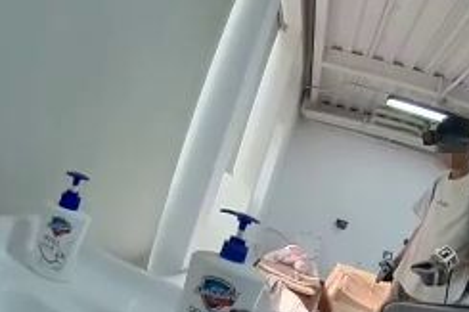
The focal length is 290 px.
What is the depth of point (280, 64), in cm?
255.9
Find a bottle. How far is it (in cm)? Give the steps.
Location: (223, 282)
Edge pixels: (190, 260), (264, 279)
Size in pixels = √((264 - 190)² + (279 - 260)²) = 76 px
Real size ≈ 8.7 cm
Depth = focal length × real size / size in pixels = 290 × 8.7 / 76 = 33.2 cm
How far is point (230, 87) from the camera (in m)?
1.433
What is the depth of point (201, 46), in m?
1.282
